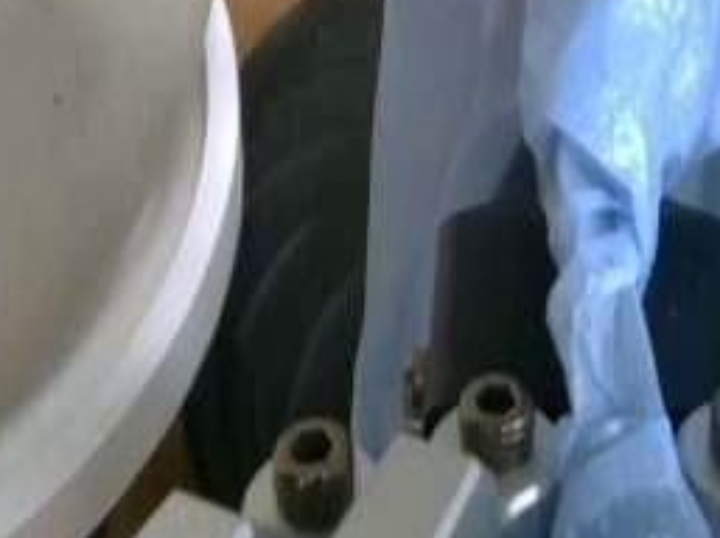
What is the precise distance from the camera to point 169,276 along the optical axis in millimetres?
398

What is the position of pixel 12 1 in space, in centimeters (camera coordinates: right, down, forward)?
(-8.3, -4.9, 23.0)

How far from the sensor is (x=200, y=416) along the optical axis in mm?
461

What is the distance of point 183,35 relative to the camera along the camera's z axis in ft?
1.02

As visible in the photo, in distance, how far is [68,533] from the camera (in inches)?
15.05

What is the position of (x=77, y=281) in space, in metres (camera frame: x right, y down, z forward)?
(-0.094, 0.003, 0.325)

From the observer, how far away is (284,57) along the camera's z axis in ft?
1.81

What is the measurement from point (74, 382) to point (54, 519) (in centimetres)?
4.0

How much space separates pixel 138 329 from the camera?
0.39 meters

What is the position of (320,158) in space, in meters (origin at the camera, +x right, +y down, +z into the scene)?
(-0.019, -0.046, 0.511)

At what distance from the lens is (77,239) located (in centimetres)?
30.6

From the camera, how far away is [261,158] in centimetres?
51.2

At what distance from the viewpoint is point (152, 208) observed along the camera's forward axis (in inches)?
14.36
